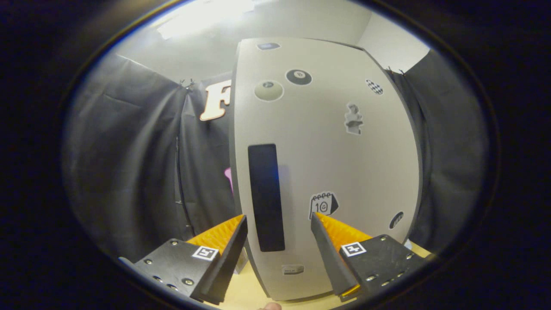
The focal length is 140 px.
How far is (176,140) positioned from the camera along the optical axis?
66.8 cm

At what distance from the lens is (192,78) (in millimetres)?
755

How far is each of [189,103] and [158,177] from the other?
0.579m

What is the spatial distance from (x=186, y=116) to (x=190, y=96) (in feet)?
0.674

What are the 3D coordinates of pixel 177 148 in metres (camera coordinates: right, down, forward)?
(-0.589, -0.081, 0.663)

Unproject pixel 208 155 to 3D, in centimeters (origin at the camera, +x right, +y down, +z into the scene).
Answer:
(-38.6, -3.0, 70.5)

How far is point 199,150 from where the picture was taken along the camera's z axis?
27.58 inches

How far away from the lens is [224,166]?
0.709 m

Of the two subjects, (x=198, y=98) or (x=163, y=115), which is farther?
(x=198, y=98)

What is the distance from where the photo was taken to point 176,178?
0.652m

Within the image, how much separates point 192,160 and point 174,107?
0.434 metres

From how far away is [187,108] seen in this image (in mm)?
728

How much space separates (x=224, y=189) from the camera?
0.690m

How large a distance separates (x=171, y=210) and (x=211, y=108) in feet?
2.394

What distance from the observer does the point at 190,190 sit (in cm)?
66.1
